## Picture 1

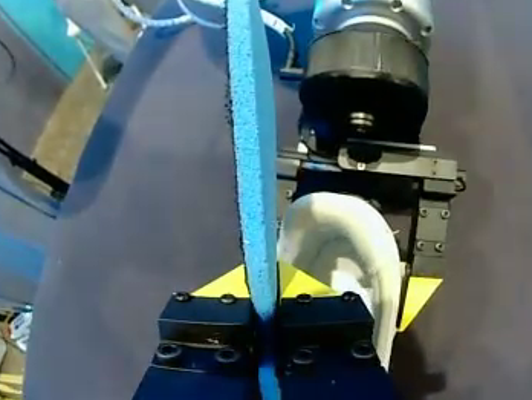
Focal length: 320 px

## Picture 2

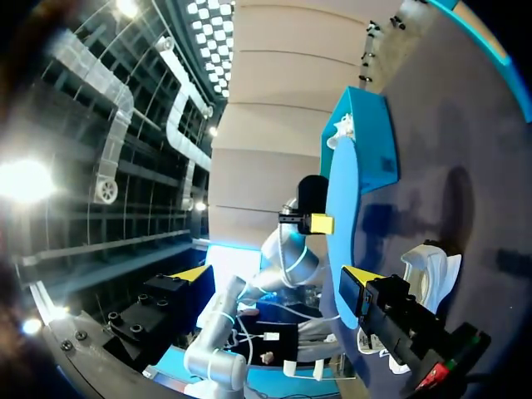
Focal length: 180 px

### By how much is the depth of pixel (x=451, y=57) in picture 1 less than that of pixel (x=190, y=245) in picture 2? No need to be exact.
499 cm.

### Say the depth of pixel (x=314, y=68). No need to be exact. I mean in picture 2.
176 cm.

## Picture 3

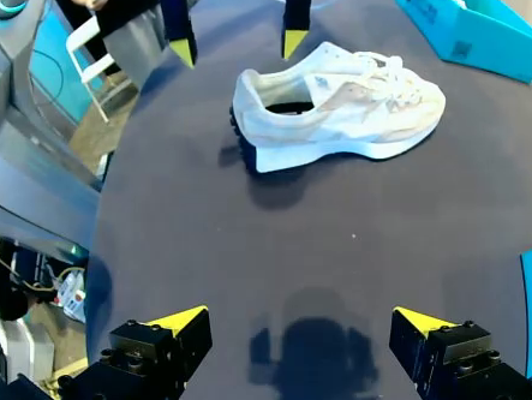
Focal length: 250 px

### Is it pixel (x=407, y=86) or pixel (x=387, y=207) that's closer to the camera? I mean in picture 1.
Pixel (x=407, y=86).

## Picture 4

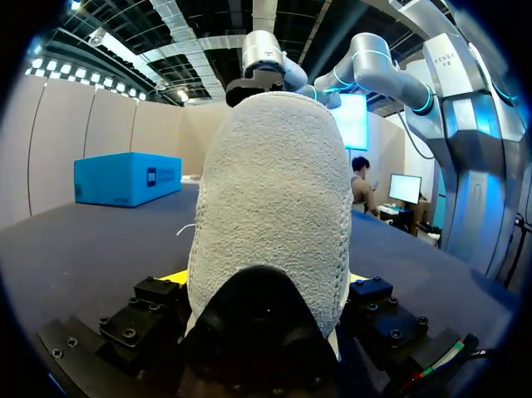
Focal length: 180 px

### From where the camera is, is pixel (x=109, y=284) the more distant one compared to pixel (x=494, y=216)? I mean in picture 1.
Yes.

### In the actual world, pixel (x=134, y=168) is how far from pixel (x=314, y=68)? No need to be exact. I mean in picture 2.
423 cm.

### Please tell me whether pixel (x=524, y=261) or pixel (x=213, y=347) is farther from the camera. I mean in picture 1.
Pixel (x=524, y=261).

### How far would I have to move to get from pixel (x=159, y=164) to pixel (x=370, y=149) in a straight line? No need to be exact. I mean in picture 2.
510 cm.

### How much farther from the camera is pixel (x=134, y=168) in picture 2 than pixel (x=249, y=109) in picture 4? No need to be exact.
304 cm.

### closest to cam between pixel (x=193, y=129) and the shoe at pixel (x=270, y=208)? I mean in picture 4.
The shoe at pixel (x=270, y=208).

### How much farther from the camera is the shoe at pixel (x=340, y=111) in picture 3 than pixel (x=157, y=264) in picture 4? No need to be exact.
9 cm.

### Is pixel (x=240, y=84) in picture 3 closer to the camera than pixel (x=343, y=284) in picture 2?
No.

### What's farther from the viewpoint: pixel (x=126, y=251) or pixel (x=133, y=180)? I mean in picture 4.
Pixel (x=133, y=180).

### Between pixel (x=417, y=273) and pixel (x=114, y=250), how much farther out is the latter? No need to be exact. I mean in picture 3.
9 cm.

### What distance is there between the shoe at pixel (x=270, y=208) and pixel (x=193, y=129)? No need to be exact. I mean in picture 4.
281 cm.

